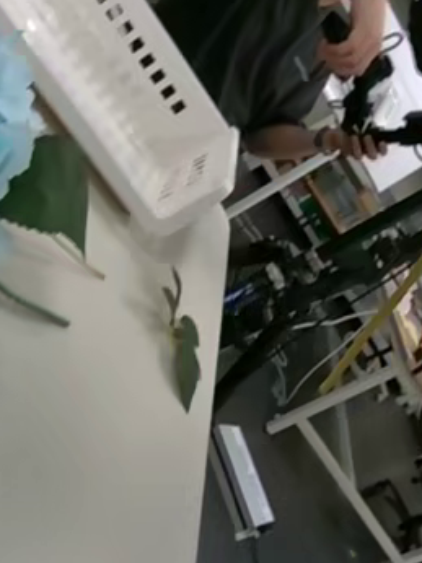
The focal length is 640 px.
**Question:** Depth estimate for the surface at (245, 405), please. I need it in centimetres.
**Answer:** Around 281.6 centimetres.

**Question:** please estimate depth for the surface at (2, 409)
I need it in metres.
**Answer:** 0.392 metres, roughly.

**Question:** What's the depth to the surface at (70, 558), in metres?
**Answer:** Roughly 0.381 metres.

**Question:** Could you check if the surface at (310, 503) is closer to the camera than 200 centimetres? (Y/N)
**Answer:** N

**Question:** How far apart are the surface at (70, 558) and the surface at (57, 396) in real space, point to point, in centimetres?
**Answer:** ~10.9 centimetres

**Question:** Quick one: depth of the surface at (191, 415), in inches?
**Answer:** About 24.0 inches.

